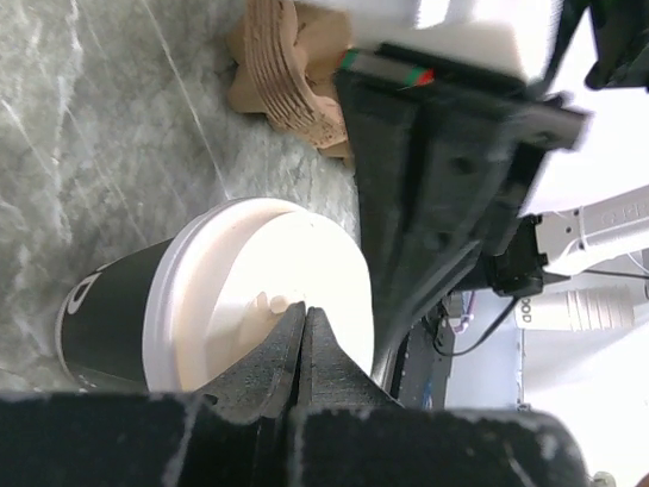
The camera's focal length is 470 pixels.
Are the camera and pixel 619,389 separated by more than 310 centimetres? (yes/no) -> No
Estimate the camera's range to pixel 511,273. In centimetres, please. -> About 52.6 centimetres
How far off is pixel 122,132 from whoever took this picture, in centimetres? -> About 24.3 centimetres
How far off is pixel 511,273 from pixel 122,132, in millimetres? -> About 434 millimetres
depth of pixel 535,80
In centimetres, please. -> About 13.0 centimetres
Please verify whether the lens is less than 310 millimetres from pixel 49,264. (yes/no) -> Yes
